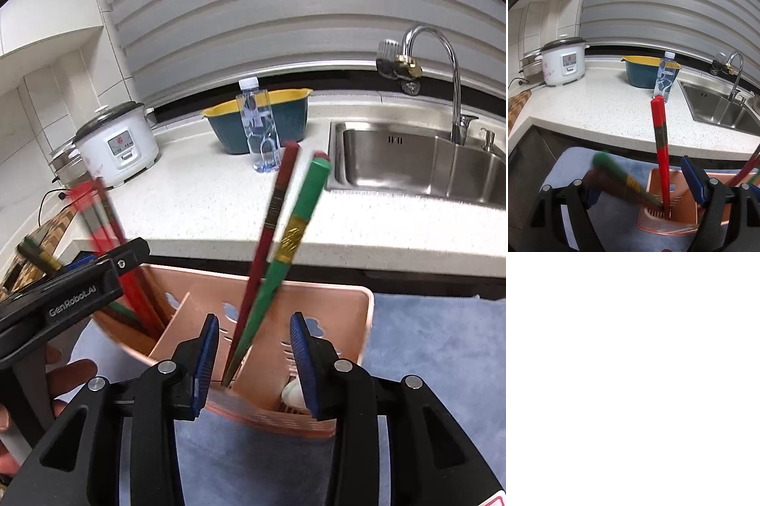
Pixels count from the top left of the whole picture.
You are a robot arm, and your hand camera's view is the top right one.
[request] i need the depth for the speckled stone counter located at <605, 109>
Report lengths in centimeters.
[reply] 35.2 centimeters.
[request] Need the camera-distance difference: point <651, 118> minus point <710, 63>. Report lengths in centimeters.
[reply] -31.0 centimeters.
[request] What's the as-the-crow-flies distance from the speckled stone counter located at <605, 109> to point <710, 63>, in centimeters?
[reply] 79.9 centimeters.
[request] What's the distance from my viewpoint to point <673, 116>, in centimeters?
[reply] 34.8 centimeters.
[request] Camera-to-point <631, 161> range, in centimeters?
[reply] 28.3 centimeters.
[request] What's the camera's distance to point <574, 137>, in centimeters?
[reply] 31.2 centimeters.
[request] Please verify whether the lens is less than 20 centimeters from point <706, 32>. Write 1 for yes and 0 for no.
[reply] 0
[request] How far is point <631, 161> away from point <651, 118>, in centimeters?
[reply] 13.1 centimeters.
